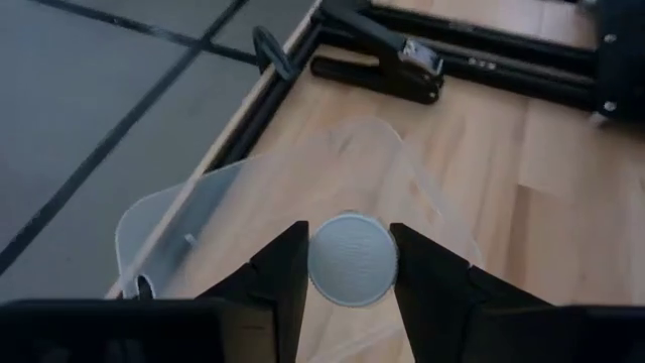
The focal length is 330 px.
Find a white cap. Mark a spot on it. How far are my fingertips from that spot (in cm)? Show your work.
Where the fingertips would meet: at (355, 241), depth ~ 11.0 cm
White cap: at (353, 246), depth ~ 9.7 cm
Forward = object depth - fingertip depth = 9.7 - 11.0 = -1.3 cm
Right of the fingertips ~ -0.2 cm
Down from the fingertips ~ -0.1 cm
Distance = sqrt(forward**2 + right**2 + down**2) = sqrt((-1.3)**2 + (-0.2)**2 + (-0.1)**2) = 1.3 cm
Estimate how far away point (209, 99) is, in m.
1.326
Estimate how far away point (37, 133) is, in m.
1.229
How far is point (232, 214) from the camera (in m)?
0.300
